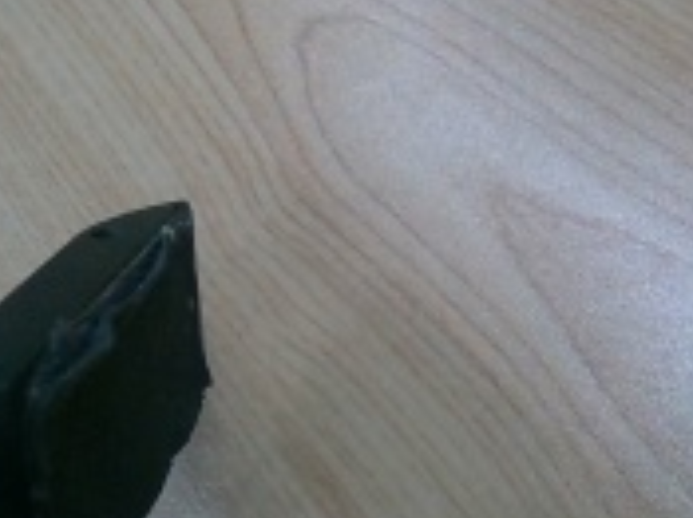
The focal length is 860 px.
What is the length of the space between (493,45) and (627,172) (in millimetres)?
29

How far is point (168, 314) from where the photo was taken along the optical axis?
0.088 metres

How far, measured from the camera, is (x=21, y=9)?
0.152m

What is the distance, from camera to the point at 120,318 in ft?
0.253

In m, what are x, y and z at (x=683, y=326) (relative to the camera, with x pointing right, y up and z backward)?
(0.043, -0.009, -0.107)

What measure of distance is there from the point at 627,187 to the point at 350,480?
0.176 ft

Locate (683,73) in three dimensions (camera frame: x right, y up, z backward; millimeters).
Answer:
(49, 27, -120)

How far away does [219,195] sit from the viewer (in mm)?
130

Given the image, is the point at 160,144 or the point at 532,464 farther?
the point at 160,144

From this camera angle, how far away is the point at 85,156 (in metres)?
0.138

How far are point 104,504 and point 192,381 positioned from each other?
0.83 inches

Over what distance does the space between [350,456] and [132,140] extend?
0.197 ft

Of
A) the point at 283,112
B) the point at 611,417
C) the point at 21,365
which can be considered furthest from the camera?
the point at 283,112

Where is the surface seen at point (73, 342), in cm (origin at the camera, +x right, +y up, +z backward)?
(-2.1, -0.6, -7.2)

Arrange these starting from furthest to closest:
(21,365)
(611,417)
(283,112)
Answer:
(283,112) > (611,417) > (21,365)

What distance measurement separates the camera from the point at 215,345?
122mm

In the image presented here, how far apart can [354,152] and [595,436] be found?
5.3 cm

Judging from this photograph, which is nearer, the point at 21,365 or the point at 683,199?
the point at 21,365

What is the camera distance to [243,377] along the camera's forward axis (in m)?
0.119

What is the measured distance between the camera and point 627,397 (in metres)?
0.106

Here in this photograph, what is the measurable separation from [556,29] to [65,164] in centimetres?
7.8

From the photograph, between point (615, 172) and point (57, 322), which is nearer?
point (57, 322)

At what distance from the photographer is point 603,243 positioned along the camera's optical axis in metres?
0.114
